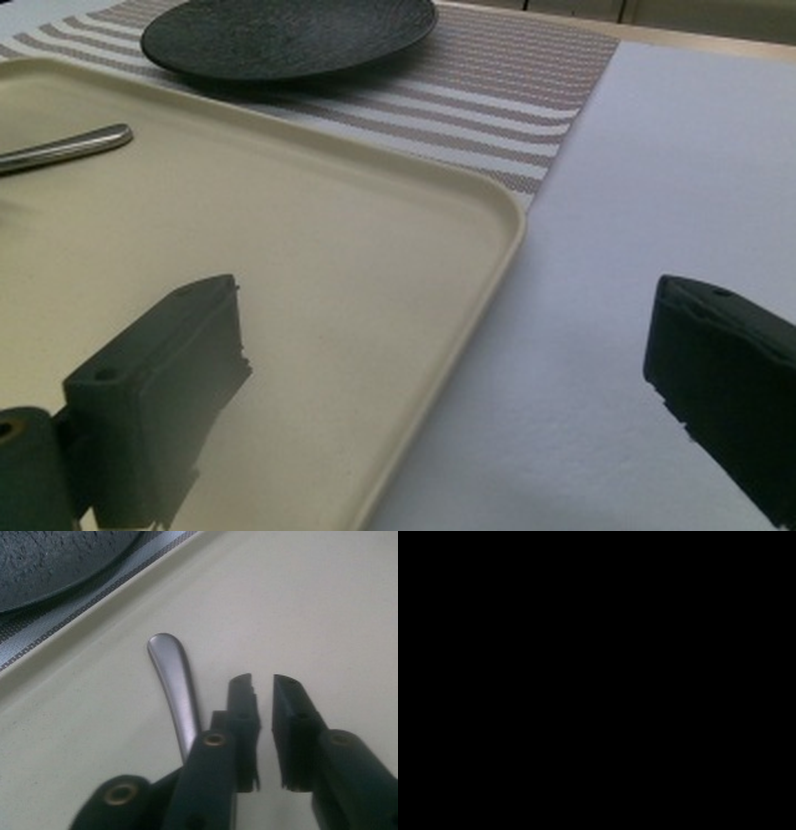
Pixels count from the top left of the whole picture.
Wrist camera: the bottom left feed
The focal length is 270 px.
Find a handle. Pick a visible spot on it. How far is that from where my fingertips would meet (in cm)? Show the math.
Where the fingertips would meet: at (260, 695), depth ≈ 11.2 cm
Handle: at (176, 685), depth ≈ 14.1 cm
Ahead = object depth - fingertip depth = 14.1 - 11.2 = 2.9 cm
Right of the fingertips ≈ -4.2 cm
Down from the fingertips ≈ -0.3 cm
Total distance = √(ahead² + right² + down²) = √(2.9² + (-4.2)² + (-0.3)²) = 5.1 cm
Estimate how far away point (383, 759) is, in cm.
13.6
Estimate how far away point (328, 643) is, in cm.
16.3
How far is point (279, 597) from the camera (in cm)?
17.5
